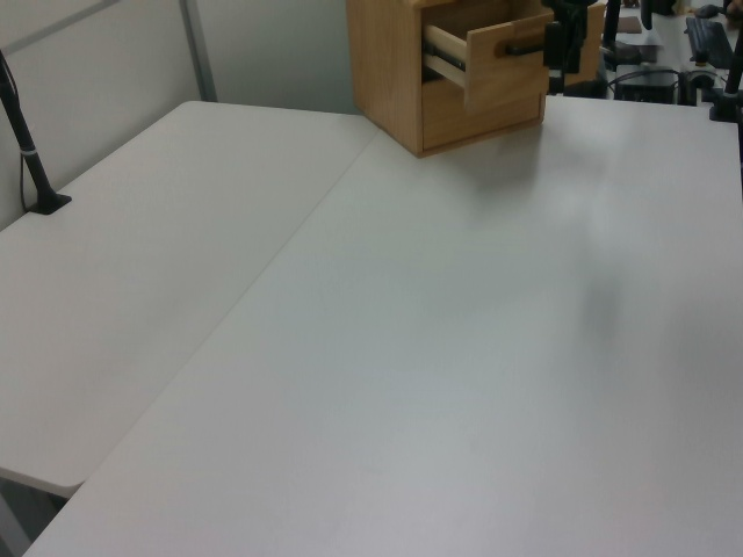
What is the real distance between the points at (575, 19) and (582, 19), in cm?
1.1
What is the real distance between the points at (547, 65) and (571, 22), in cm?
7.3
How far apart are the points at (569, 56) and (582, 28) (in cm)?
5.7
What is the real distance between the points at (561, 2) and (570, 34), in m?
0.047
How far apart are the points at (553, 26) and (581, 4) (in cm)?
5.1
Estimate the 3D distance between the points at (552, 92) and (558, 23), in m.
0.103
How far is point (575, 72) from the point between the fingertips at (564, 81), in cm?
4.3
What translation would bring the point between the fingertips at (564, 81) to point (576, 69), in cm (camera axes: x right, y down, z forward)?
2.5, -2.7, 2.5
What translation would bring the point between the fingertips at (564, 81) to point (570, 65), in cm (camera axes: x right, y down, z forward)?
1.6, -3.2, 2.6
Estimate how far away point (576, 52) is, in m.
1.080
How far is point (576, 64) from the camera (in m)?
1.089
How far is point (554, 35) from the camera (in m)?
0.970
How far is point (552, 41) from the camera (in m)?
0.975
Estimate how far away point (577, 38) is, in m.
1.057
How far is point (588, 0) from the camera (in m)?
0.974
